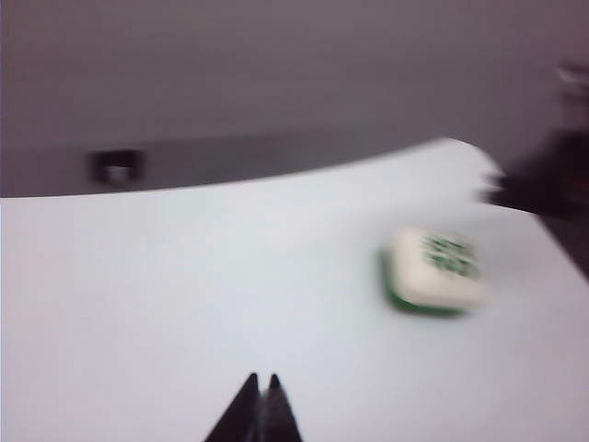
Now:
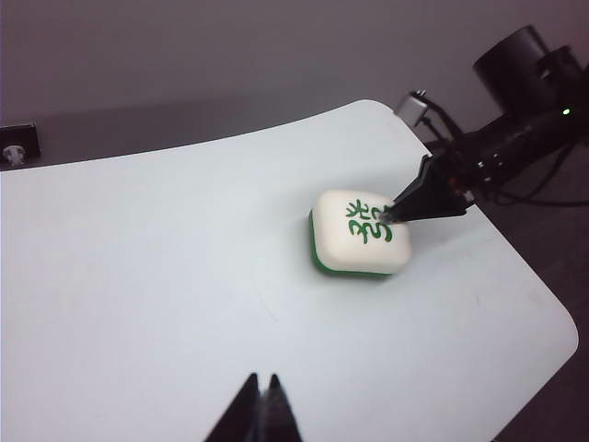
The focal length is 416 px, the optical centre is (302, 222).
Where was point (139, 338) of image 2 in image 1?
[217, 358]
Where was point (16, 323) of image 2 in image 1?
[110, 333]
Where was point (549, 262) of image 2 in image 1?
out of view
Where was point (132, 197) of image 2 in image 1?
[216, 222]
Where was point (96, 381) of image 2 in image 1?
[176, 396]
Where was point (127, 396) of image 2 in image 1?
[204, 413]
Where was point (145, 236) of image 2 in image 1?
[227, 259]
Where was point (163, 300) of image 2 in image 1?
[240, 323]
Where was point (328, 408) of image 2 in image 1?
out of view
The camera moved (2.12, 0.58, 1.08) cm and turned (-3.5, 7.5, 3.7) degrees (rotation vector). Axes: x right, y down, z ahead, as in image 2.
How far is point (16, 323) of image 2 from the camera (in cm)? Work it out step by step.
In image 1: (110, 333)
Lens distortion: small
Corrected for the turn = (110, 333) rotated by (3.5, -7.5, -3.7) degrees = (51, 328)
Disparity in x = 51 - 16 = 35 px
Pixels from centre = 51 - 302 = -251 px
Depth = (focal length * move right - pixels from centre * move ahead) / disparity = (416 * 2.12 - (-251) * 1.08) / 35 = (881.92 - (-271.08)) / 35 = 1153 / 35 = 32.9 cm
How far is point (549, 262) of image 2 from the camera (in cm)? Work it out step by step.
In image 1: out of view, so can't triangulate
Depth by eye ≈ 164.9 cm
